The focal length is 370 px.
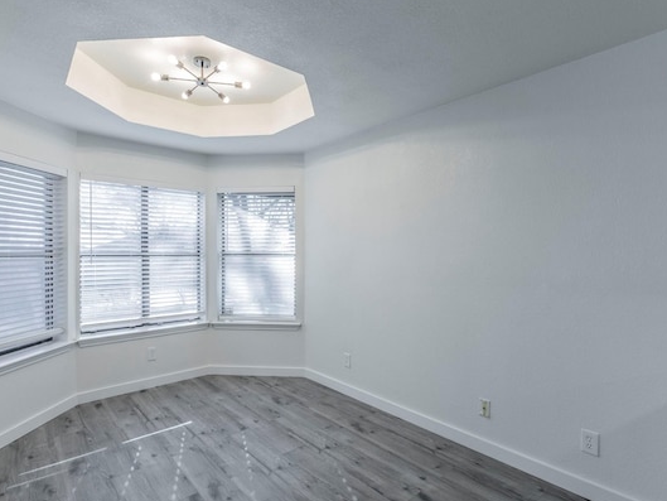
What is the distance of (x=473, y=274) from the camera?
2.67 meters

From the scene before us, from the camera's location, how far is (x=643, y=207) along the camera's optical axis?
1981 mm

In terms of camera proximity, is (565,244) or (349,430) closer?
(565,244)

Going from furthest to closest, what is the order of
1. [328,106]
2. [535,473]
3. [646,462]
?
[328,106], [535,473], [646,462]

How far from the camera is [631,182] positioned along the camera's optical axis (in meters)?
2.02

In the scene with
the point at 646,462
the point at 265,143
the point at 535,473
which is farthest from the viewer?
the point at 265,143

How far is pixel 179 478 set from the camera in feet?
7.32

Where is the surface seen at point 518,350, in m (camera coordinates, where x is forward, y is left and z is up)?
(2.44, -1.19, -0.64)

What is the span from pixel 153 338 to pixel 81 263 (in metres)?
1.00

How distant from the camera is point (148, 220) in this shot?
3702 mm

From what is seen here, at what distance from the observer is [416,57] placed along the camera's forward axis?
2.12m

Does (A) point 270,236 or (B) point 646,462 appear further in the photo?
(A) point 270,236

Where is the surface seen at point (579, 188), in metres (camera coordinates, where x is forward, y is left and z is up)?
(2.19, -1.41, 0.36)

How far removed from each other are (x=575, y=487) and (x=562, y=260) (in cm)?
130

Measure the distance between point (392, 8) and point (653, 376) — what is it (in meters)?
2.22

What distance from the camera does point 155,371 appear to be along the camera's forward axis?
3.73 metres

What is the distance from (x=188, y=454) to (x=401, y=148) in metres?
2.82

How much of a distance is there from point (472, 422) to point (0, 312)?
3.50 metres

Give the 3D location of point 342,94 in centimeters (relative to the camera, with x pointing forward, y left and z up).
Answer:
(260, -6, 110)

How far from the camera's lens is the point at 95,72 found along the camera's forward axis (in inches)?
103

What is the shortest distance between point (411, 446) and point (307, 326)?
1.70 metres

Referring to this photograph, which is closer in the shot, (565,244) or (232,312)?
(565,244)

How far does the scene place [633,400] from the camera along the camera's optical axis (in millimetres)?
2005
